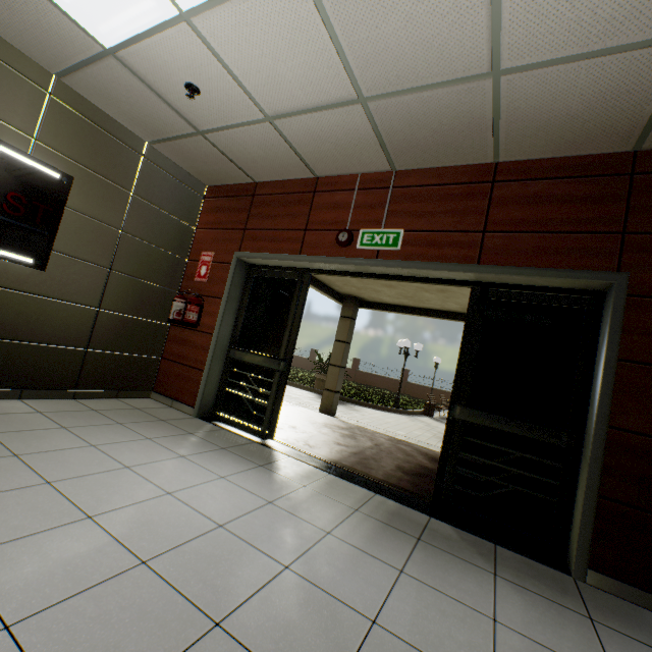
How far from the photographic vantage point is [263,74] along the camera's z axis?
8.83 ft

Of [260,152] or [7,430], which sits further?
[260,152]

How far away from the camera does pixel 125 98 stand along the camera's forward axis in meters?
3.38

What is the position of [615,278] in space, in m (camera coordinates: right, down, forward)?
(2.24, -0.37, 2.52)

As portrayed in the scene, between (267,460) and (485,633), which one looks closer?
(485,633)

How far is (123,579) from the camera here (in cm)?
143

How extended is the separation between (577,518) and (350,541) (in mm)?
1740

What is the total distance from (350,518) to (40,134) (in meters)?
4.62

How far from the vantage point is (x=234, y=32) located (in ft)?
7.77

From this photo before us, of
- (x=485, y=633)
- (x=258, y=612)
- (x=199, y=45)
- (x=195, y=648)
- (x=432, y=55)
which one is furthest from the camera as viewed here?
(x=199, y=45)

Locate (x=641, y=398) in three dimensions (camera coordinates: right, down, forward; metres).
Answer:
(2.27, 0.52, 2.34)

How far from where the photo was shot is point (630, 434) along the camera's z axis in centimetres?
234

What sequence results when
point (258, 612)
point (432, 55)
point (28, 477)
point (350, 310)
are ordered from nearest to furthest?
point (258, 612)
point (28, 477)
point (432, 55)
point (350, 310)

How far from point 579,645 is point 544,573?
699mm

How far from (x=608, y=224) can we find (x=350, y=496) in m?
3.10

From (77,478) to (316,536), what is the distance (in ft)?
5.33

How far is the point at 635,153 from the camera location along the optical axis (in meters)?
2.63

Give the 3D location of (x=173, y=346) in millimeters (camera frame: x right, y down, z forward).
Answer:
(-2206, 303, 4723)

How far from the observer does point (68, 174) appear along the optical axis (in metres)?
3.47

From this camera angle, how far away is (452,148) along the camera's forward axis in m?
3.04

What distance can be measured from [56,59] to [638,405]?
571 centimetres

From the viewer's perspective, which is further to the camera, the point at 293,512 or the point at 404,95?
the point at 404,95

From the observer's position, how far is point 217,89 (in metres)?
2.96
